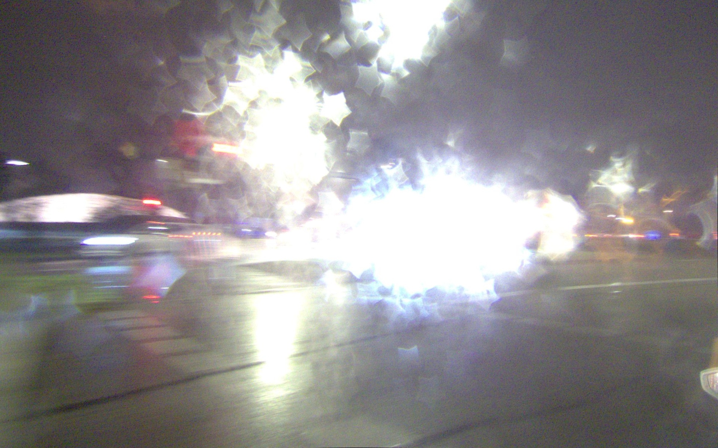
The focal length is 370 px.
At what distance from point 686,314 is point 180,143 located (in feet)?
38.8

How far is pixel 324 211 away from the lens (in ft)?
157

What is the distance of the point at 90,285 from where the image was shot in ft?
25.5

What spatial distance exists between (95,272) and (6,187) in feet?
240

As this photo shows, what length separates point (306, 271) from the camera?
10086 millimetres

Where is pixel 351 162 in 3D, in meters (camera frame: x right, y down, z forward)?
(-0.36, -2.08, 12.51)

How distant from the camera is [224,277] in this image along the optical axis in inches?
362

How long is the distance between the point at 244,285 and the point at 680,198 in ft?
90.1

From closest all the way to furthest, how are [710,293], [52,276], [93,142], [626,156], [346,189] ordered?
[710,293], [52,276], [346,189], [626,156], [93,142]

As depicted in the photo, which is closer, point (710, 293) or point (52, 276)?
point (710, 293)

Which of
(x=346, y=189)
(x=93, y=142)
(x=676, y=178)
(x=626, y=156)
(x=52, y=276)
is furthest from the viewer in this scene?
(x=93, y=142)

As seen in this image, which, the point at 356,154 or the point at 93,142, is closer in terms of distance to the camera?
the point at 356,154

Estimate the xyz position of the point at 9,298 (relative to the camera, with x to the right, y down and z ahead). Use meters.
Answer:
(-5.80, 1.14, 6.07)

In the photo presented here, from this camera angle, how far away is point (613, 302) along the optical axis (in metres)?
6.81

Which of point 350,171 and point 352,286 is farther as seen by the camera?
point 350,171

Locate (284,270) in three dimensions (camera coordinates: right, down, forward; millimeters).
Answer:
(-2189, 1191, 10483)

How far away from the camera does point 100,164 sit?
64.4 meters

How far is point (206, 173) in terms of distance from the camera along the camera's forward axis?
791cm

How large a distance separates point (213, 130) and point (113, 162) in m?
71.7

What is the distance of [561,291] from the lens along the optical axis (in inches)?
310

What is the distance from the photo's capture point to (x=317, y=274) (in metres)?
9.58

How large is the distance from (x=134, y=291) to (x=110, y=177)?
71.3 m

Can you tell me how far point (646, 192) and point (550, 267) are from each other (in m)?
18.0
